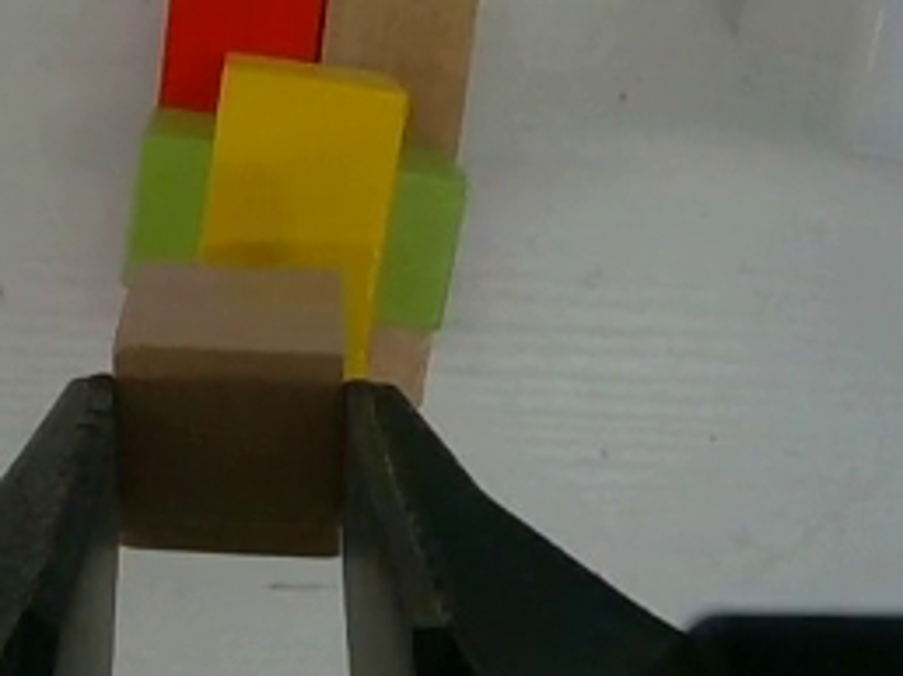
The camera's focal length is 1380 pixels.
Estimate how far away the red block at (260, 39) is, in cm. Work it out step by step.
True span ~ 2.6 cm
Endpoints: (164, 30), (321, 45)
Apparent span = sqrt((321 - 164)**2 + (45 - 30)**2) = 158 px
Distance from the camera = focal length * true span / apparent span = 1380 * 2.6 / 158 = 22.7 cm
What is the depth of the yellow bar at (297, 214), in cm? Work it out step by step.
True span ~ 2.5 cm
Endpoints: (207, 200), (386, 228)
Apparent span = sqrt((386 - 207)**2 + (228 - 200)**2) = 181 px
Distance from the camera = focal length * true span / apparent span = 1380 * 2.5 / 181 = 19.1 cm
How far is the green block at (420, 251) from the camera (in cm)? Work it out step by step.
True span ~ 2.7 cm
Endpoints: (407, 328), (438, 156)
Apparent span = sqrt((438 - 407)**2 + (328 - 156)**2) = 175 px
Distance from the camera = focal length * true span / apparent span = 1380 * 2.7 / 175 = 21.3 cm
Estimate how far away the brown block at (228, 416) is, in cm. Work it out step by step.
True span ~ 3.2 cm
Endpoints: (226, 550), (232, 267)
Apparent span = sqrt((232 - 226)**2 + (550 - 267)**2) = 283 px
Distance from the camera = focal length * true span / apparent span = 1380 * 3.2 / 283 = 15.6 cm
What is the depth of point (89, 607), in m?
0.097
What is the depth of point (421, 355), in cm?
23.8
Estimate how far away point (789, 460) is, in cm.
26.8
